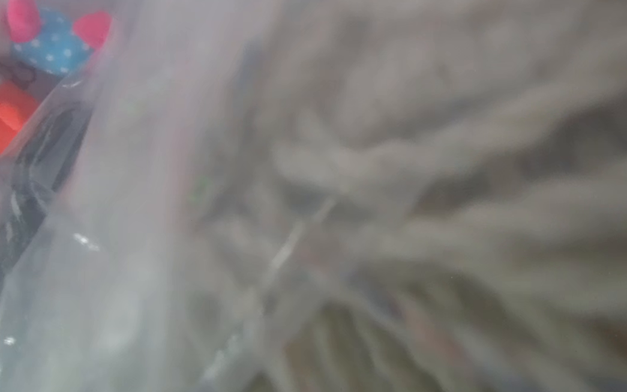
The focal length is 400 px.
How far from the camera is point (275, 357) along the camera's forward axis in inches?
3.72

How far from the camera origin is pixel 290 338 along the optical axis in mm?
96

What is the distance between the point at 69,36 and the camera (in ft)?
1.389

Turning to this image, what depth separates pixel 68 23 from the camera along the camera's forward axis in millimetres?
427

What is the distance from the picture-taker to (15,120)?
1.341 ft

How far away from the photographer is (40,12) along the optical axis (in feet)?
1.333

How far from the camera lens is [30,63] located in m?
0.427
